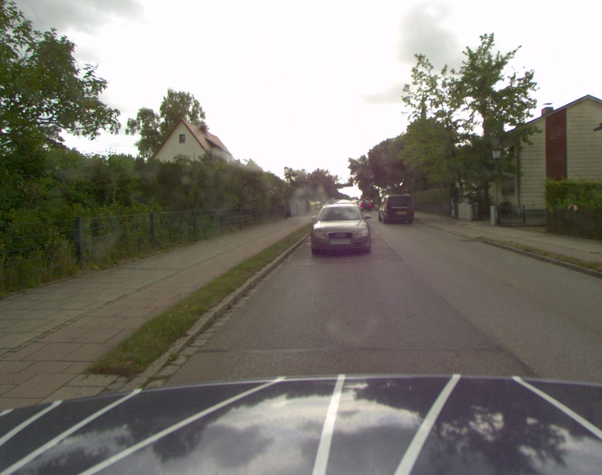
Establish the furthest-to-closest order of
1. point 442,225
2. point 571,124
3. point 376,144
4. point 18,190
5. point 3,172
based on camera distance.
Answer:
point 376,144
point 571,124
point 442,225
point 3,172
point 18,190

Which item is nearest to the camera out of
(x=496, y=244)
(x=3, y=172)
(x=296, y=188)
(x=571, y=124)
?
(x=3, y=172)

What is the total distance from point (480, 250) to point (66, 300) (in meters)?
10.3

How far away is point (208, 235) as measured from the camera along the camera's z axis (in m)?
13.1

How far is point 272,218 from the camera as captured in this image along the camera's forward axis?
2345 centimetres

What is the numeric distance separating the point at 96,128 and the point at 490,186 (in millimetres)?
28711

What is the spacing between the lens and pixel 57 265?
696cm

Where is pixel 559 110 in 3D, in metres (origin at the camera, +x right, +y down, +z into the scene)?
(18.34, -8.93, 21.25)

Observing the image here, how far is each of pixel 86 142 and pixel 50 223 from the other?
104 inches

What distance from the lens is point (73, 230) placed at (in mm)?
7814

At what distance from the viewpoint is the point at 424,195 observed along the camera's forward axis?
34.3 meters

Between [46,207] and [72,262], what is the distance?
2.47 m

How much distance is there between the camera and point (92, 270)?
25.1 feet

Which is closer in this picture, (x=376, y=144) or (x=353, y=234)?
(x=353, y=234)

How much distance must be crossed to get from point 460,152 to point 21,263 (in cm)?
2730

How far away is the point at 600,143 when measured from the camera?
21306 mm

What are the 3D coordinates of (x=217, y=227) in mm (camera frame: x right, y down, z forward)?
(-3251, -453, 14227)

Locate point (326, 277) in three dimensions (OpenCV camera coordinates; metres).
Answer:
(0.61, 0.85, 7.57)

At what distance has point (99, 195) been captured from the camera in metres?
9.91

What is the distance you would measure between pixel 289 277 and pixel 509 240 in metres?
9.35

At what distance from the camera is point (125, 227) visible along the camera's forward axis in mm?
9375

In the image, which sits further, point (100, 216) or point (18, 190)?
point (100, 216)

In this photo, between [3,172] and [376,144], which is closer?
[3,172]
